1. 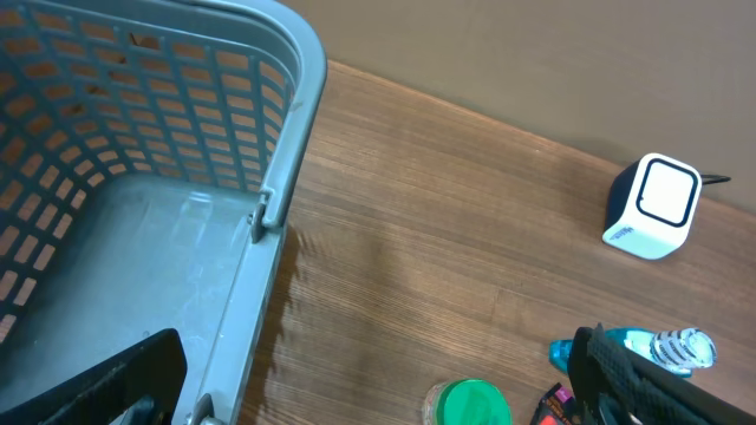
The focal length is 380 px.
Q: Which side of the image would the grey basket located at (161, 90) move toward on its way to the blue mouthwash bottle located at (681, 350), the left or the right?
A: right
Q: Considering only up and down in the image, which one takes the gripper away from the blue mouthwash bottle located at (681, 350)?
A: up
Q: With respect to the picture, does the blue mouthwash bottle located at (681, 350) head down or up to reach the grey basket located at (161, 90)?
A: up
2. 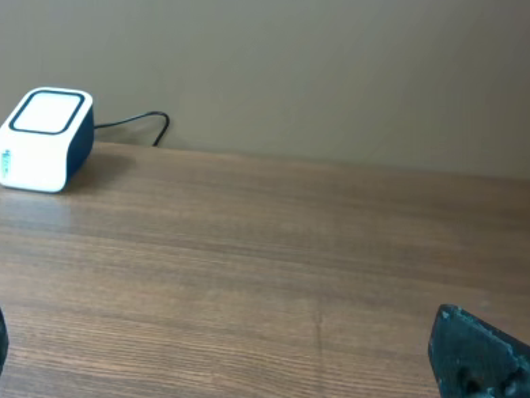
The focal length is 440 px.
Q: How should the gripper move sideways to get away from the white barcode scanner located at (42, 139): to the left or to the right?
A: right
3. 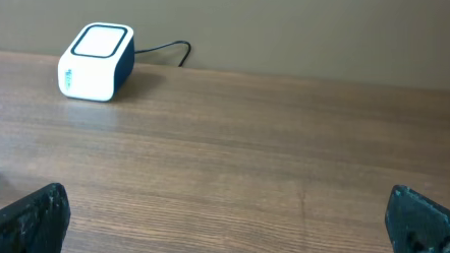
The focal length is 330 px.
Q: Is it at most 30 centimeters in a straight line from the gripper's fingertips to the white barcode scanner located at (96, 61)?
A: no
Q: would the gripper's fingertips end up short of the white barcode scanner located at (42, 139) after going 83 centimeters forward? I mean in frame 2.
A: no
